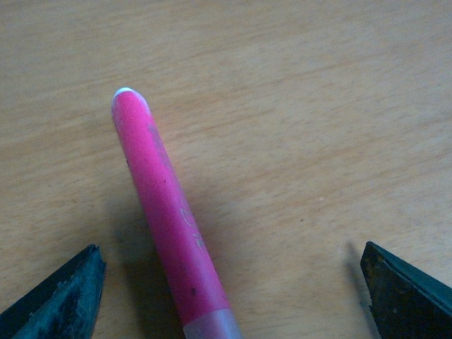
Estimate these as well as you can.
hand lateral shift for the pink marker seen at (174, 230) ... Left by 0.7 in
